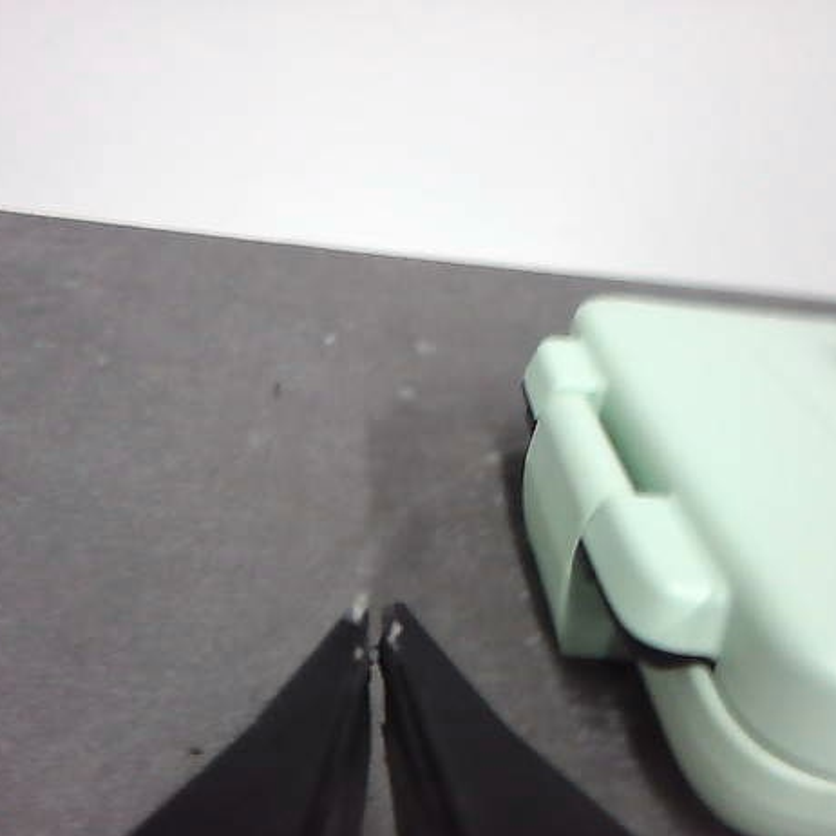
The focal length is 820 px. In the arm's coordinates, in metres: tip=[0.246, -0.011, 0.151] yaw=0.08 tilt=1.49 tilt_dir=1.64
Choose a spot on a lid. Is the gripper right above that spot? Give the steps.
Lid: at (771, 543)
Where the gripper would land: below the picture
Error right in the picture ≈ 0.119 m
Error up in the picture ≈ 0.106 m
Picture right, in the arm's axes = (cos(yaw), sin(yaw)) = (cos(0.08), sin(0.08)) = (0.997, 0.080)
Picture up, in the arm's axes = (-sin(yaw), cos(yaw)) = (-0.080, 0.997)
Move = error right × picture right + error up × picture up = 0.119 × (0.997, 0.080) + 0.106 × (-0.080, 0.997) = (0.110, 0.115) m
New position = tip + move = (0.246, -0.011) + (0.110, 0.115) = (0.356, 0.104) m
Length of the move = √(0.110² + 0.115²) = 0.159 m
Lined up (within 0.02 m)? 0.159 ≥ 0.02, so no
